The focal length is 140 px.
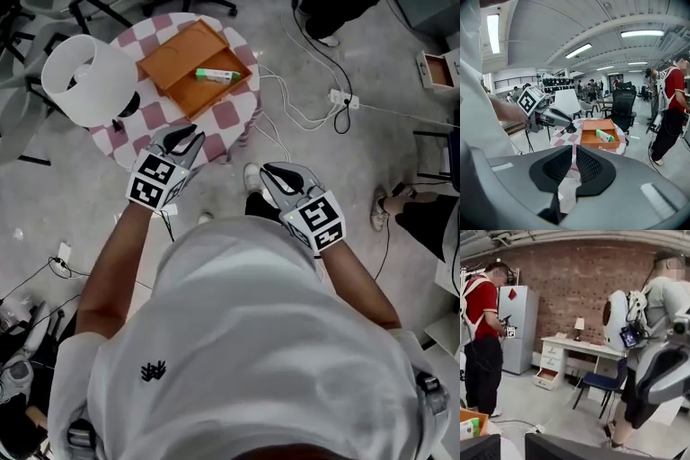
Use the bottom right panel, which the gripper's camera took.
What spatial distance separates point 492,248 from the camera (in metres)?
2.632

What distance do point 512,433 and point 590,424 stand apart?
0.907 meters

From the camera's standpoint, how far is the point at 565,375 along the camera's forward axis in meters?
2.773

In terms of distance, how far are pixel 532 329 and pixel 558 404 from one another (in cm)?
145.3

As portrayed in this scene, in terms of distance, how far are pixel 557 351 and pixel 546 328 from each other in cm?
75.6

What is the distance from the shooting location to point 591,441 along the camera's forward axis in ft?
4.349

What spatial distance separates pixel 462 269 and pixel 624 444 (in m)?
3.895

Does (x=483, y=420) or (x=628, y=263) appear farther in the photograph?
(x=628, y=263)

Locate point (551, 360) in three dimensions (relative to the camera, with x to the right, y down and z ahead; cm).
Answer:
(-34.7, 23.6, 225.4)

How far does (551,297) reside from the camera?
2.682 meters

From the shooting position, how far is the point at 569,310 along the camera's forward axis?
2.665 m

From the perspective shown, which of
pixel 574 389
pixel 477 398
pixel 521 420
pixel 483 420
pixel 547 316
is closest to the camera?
pixel 483 420

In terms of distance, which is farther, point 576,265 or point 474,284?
point 576,265

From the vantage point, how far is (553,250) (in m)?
2.551

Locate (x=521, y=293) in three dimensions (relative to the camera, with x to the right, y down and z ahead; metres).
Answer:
(-0.787, -0.825, 2.143)

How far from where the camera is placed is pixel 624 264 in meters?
2.401

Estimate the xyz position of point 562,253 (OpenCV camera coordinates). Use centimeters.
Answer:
(-12.2, -165.5, 253.6)

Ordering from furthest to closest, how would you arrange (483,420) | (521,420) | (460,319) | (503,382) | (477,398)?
1. (503,382)
2. (521,420)
3. (477,398)
4. (460,319)
5. (483,420)

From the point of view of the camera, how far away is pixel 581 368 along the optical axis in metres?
2.661

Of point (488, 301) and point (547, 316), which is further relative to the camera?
point (547, 316)

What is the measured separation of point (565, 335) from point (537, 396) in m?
1.188

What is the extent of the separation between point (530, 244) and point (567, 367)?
2.493 m

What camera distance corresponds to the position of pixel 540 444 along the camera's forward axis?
80 millimetres
